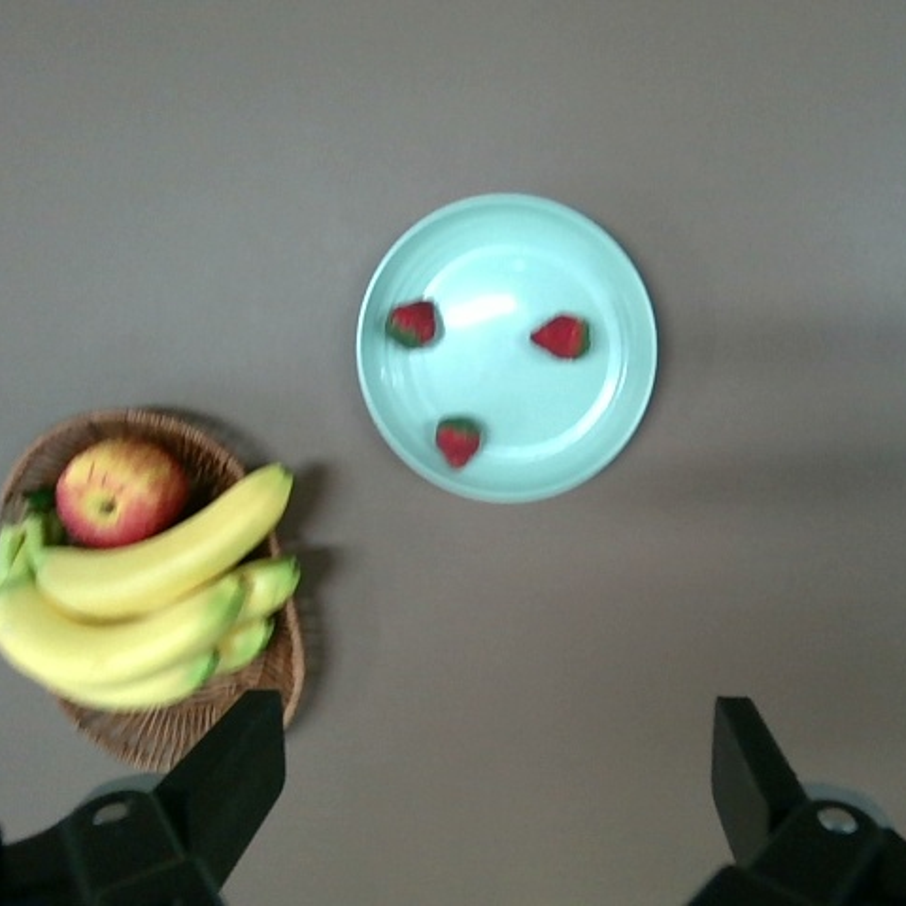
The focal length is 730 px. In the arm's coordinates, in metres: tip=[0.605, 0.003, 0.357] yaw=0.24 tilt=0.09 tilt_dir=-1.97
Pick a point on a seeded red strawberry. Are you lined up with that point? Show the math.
Seeded red strawberry: at (563, 335)
Where the gripper would land: (556, 472)
Gap right in the picture ≈ 0.006 m
Gap up in the picture ≈ 0.093 m
Picture right, in the arm's axes = (cos(yaw), sin(yaw)) = (cos(0.24), sin(0.24)) = (0.971, 0.238)
Picture up, in the arm's axes = (-sin(yaw), cos(yaw)) = (-0.238, 0.971)
Move = gap right × picture right + gap up × picture up = 0.006 × (0.971, 0.238) + 0.093 × (-0.238, 0.971) = (-0.016, 0.092) m
Goal = tip + move = (0.605, 0.003) + (-0.016, 0.092) = (0.589, 0.095) m
Length of the move = √((-0.016)² + 0.092²) = 0.093 m
Lined up (within 0.02 m)? 0.093 ≥ 0.02, so no
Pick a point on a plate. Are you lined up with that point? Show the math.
Plate: at (504, 263)
Where the gripper would land: (556, 472)
Gap right in the picture ≈ -0.032 m
Gap up in the picture ≈ 0.142 m
Picture right, in the arm's axes = (cos(yaw), sin(yaw)) = (cos(0.24), sin(0.24)) = (0.971, 0.238)
Picture up, in the arm's axes = (-sin(yaw), cos(yaw)) = (-0.238, 0.971)
Move = gap right × picture right + gap up × picture up = -0.032 × (0.971, 0.238) + 0.142 × (-0.238, 0.971) = (-0.065, 0.130) m
Goal = tip + move = (0.605, 0.003) + (-0.065, 0.130) = (0.540, 0.133) m
Length of the move = √((-0.065)² + 0.130²) = 0.145 m
Lined up (within 0.02 m)? 0.145 ≥ 0.02, so no
